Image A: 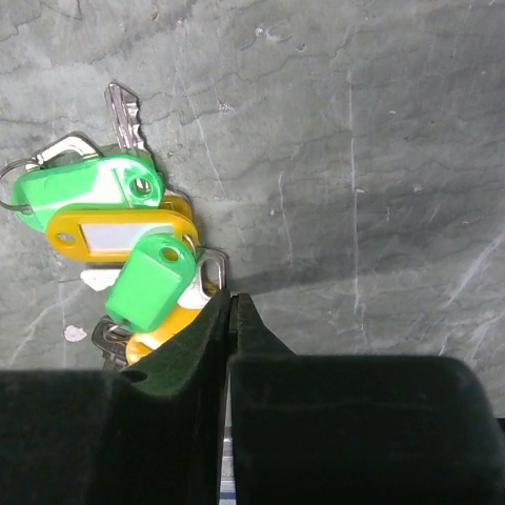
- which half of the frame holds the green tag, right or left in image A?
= left
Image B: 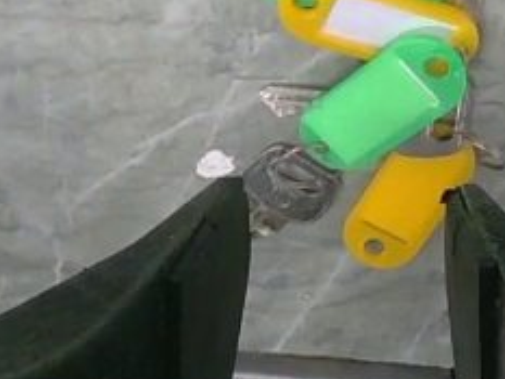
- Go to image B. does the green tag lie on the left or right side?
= right
